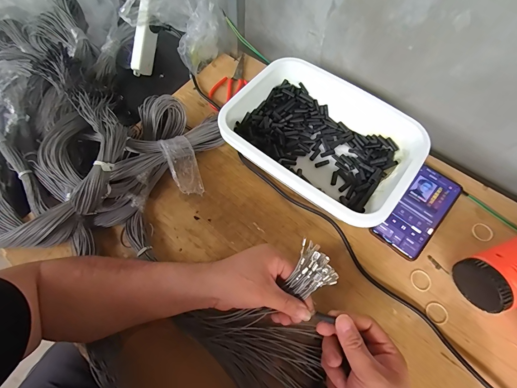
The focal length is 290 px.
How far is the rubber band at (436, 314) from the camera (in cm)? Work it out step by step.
Opposite edges: (427, 303), (446, 322)
Real size parallel to the image plane ≈ 3.7 cm
Size in pixels = √((446 - 427)² + (322 - 303)²) = 27 px
Distance from the camera = focal length × real size / size in pixels = 290 × 3.7 / 27 = 39.7 cm
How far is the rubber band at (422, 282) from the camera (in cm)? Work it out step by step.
Opposite edges: (420, 269), (420, 291)
Real size parallel to the image plane ≈ 3.3 cm
Size in pixels = 291 - 269 = 22 px
Distance from the camera = focal length × real size / size in pixels = 290 × 3.3 / 22 = 43.5 cm
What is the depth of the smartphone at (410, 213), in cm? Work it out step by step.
Opposite edges: (443, 175), (390, 247)
Real size parallel to the image plane ≈ 14.3 cm
Size in pixels = √((443 - 390)² + (247 - 175)²) = 89 px
Distance from the camera = focal length × real size / size in pixels = 290 × 14.3 / 89 = 46.6 cm
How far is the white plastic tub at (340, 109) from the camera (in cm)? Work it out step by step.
Opposite edges: (243, 88), (407, 189)
Real size parallel to the image plane ≈ 32.8 cm
Size in pixels = √((407 - 243)² + (189 - 88)²) = 193 px
Distance from the camera = focal length × real size / size in pixels = 290 × 32.8 / 193 = 49.3 cm
